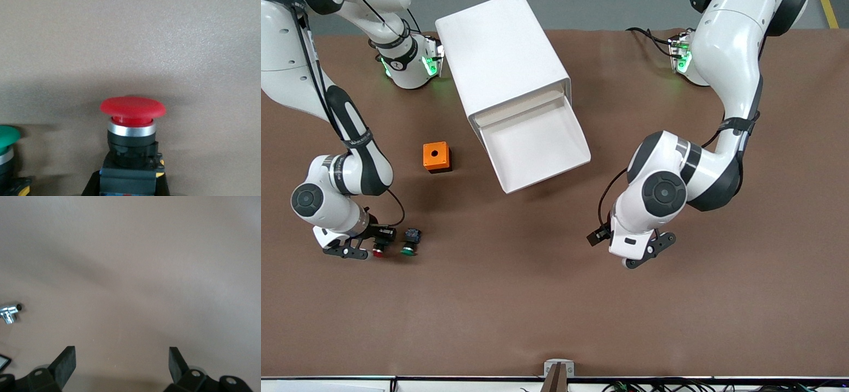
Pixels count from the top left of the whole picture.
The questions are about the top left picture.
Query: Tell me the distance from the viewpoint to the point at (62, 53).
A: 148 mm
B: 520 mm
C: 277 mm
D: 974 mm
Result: A
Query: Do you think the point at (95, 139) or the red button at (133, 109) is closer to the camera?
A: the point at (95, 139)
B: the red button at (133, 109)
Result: B
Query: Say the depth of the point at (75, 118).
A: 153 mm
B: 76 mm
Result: A
